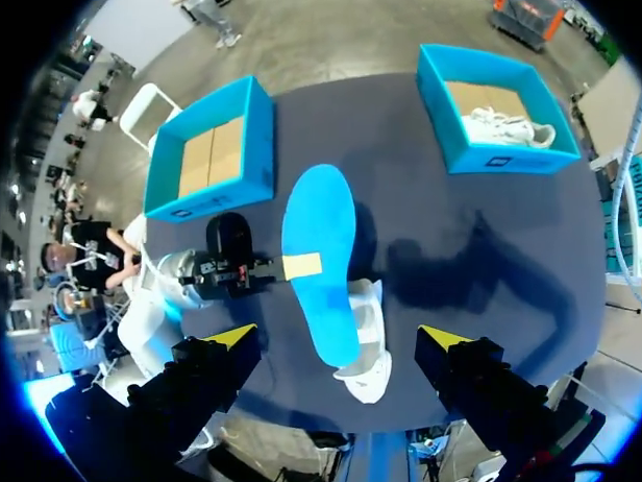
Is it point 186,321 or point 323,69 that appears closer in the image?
point 186,321

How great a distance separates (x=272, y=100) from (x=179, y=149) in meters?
0.359

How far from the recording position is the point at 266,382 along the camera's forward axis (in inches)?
19.26

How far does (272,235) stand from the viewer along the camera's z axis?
1.659 ft

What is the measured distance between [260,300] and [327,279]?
322 millimetres

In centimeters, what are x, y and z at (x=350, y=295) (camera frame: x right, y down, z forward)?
(4.6, 8.6, 33.5)

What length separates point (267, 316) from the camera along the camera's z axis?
49.7 cm

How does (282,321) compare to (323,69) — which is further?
(323,69)

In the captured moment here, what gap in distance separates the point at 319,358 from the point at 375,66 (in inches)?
74.12

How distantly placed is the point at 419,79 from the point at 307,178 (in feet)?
1.494

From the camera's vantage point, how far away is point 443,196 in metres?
0.417

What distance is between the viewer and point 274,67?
1.497 m

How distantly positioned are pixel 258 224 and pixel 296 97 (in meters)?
0.373

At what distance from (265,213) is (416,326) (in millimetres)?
430

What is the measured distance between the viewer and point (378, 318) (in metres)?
0.351

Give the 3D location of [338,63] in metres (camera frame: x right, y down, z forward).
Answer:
(0.103, -1.451, 1.351)

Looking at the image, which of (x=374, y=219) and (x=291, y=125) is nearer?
(x=374, y=219)

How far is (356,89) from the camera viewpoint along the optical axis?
1.587 ft

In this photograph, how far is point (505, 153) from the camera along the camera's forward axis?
284 mm

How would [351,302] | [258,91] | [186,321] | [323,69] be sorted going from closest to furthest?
[351,302] < [258,91] < [186,321] < [323,69]

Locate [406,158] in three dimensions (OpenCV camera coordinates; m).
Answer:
(0.190, -0.189, 0.442)

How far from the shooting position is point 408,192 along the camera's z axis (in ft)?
1.435

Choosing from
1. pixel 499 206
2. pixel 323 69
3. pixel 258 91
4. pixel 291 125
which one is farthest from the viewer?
pixel 323 69
